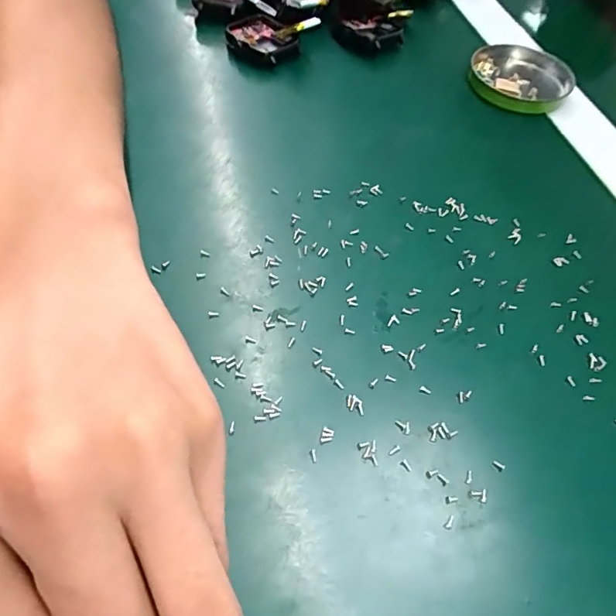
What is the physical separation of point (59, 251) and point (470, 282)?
0.559 feet

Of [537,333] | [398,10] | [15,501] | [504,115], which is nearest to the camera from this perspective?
[15,501]

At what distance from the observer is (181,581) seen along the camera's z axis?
3.97 inches

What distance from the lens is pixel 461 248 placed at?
0.236 m

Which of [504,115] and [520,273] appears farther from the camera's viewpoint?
[504,115]

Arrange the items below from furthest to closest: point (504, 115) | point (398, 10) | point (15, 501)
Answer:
point (398, 10)
point (504, 115)
point (15, 501)

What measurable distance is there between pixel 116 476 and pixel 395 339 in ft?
0.435

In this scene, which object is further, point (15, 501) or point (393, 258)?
point (393, 258)

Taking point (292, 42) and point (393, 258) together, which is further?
point (292, 42)

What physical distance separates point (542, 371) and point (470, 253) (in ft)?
0.214

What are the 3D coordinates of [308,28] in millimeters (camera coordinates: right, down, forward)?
(0, -181, 309)

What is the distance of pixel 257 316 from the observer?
20.6 centimetres

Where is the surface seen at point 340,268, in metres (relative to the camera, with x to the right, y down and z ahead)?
(0.015, -0.018, 0.222)

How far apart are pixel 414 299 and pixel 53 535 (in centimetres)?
16.4

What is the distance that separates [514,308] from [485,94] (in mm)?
168

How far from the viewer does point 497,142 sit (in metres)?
0.289

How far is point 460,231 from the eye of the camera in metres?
0.244

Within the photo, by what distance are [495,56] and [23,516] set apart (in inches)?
14.88

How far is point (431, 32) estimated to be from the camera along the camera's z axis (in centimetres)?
36.9

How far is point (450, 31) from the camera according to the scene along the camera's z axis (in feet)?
1.217

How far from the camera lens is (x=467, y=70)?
12.87 inches

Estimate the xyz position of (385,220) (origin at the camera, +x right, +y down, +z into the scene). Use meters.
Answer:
(0.039, -0.044, 0.241)

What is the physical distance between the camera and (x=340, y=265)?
0.224m
